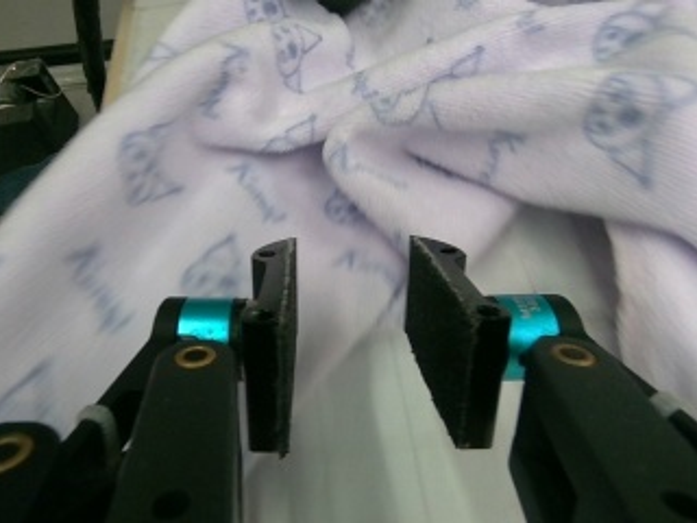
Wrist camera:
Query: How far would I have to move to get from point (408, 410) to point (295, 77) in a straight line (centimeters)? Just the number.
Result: 14
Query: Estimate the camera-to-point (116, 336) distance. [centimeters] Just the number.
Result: 15
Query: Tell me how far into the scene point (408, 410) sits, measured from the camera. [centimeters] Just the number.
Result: 13
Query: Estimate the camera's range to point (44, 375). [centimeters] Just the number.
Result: 13
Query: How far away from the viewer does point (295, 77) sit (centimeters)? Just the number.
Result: 20
